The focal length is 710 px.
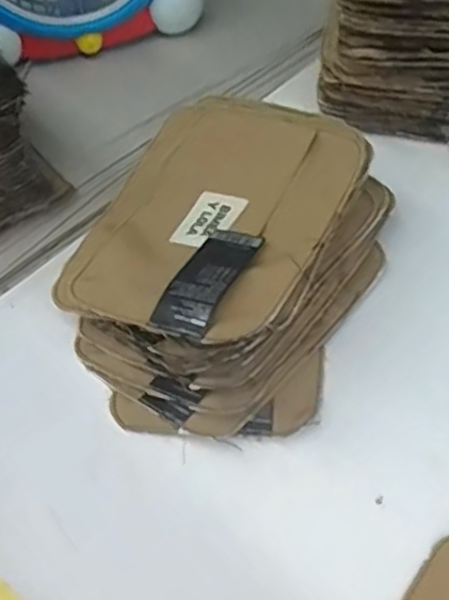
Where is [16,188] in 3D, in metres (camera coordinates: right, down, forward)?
(-0.159, -0.085, 0.546)

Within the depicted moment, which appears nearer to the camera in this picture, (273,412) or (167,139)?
(273,412)

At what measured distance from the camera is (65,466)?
16.48 inches

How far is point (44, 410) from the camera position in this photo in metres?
0.44

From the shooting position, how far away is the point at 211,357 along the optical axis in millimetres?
417

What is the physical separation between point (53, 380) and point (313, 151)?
227 mm

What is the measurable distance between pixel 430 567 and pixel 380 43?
34.9 cm

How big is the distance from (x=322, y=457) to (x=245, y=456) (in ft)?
0.14

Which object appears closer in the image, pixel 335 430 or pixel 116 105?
pixel 335 430

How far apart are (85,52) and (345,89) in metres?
0.28

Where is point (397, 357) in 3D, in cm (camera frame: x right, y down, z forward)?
(10.8, 3.6, 44.9)

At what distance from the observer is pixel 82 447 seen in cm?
42.5

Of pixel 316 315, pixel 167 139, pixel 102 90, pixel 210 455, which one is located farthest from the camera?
pixel 102 90

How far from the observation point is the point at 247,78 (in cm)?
66.8

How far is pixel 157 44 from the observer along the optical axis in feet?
2.40

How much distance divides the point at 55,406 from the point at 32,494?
5.8cm

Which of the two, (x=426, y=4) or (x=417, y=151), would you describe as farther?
(x=417, y=151)

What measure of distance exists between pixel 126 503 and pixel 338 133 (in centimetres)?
28.1

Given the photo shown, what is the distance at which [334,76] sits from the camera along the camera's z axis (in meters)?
0.55

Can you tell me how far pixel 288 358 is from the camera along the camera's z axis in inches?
17.35

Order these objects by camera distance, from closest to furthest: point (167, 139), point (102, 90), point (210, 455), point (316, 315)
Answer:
1. point (210, 455)
2. point (316, 315)
3. point (167, 139)
4. point (102, 90)

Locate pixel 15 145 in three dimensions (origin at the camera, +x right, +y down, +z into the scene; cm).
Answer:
(-15.3, -11.2, 52.5)

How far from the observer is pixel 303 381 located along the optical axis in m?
0.44
